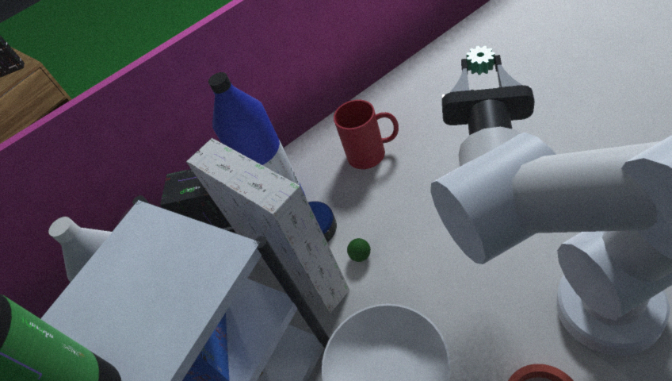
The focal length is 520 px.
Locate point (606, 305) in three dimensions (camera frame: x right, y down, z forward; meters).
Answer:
(0.318, 0.135, 0.611)

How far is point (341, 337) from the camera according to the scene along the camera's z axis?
0.776 metres

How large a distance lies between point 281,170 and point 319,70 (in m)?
0.345

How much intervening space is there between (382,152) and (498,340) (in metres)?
0.414

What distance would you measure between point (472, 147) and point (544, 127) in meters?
0.452

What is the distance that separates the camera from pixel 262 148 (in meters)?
0.844

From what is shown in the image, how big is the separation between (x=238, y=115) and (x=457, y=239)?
390mm

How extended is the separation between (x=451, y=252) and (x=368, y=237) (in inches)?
5.70

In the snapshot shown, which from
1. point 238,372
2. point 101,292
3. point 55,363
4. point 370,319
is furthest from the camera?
point 370,319

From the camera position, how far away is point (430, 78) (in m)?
1.129

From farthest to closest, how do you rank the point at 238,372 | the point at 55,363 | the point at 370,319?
the point at 370,319, the point at 238,372, the point at 55,363

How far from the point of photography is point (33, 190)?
91.3cm

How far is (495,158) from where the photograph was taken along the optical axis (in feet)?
1.797

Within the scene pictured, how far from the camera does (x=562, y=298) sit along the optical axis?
0.726m

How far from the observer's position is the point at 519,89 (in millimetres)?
640

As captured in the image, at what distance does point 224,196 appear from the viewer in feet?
2.393

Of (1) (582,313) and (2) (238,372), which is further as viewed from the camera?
(1) (582,313)

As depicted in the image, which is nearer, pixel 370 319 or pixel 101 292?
pixel 101 292

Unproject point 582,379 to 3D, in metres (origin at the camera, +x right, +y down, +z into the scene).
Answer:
(0.326, 0.250, 0.688)

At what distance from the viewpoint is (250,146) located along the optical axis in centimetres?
82.9

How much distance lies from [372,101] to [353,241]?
0.385 m

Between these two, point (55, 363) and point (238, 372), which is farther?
point (238, 372)

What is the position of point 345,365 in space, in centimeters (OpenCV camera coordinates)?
(1.3, 25.7, 76.6)
